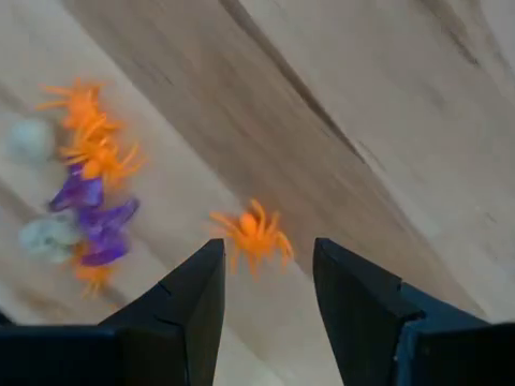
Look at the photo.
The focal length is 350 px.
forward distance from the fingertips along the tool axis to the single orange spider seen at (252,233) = 0.9 inches.
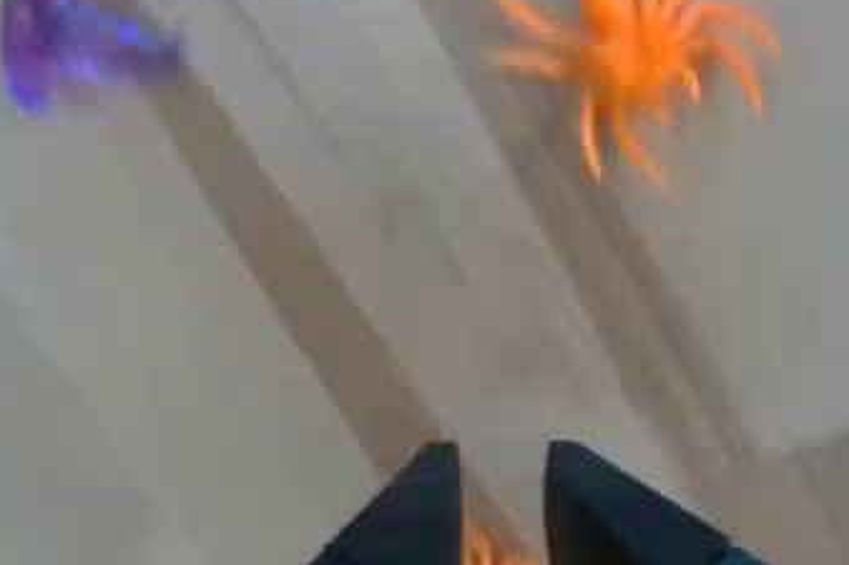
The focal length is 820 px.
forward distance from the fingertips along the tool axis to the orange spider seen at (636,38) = 0.5 inches.
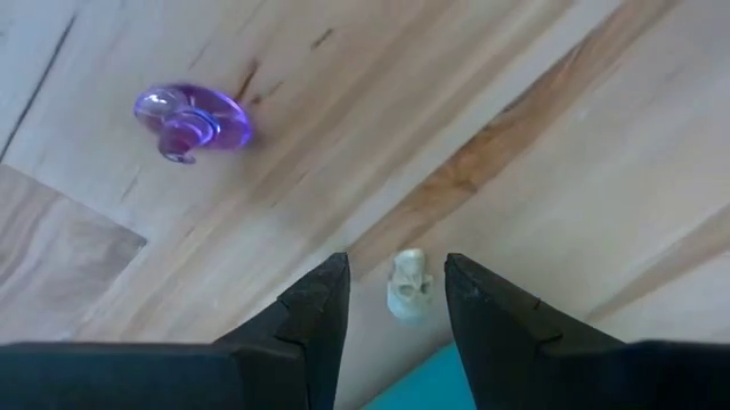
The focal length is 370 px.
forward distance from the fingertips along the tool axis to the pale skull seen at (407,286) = 0.4 inches.
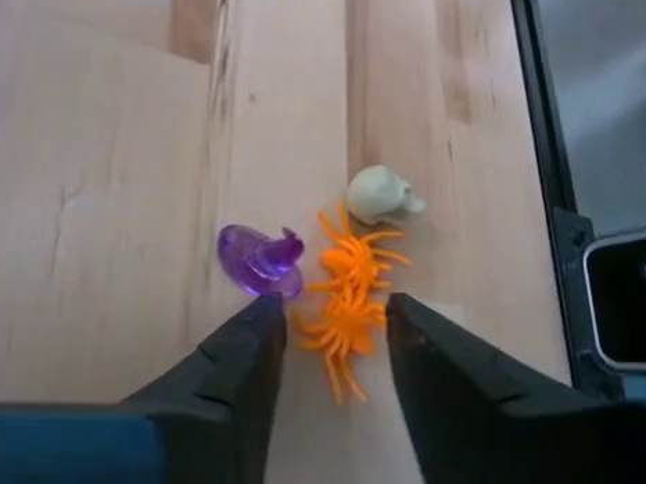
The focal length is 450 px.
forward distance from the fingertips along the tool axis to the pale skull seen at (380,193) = 0.9 inches.
